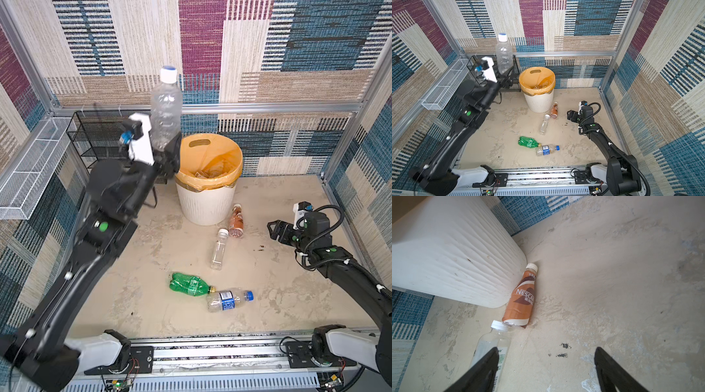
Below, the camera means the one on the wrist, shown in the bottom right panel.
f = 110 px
the white ribbed bin at [451, 255] lateral side vs the fingertips: left
lateral correction for the orange-labelled bottle at [522, 297] (centimeters): left: 5.3
Image-frame vertical shift to point the gripper at the white ribbed bin at [451, 255]: up
end effector approach offset of the orange-labelled bottle at [522, 297] (centimeters): 15.6
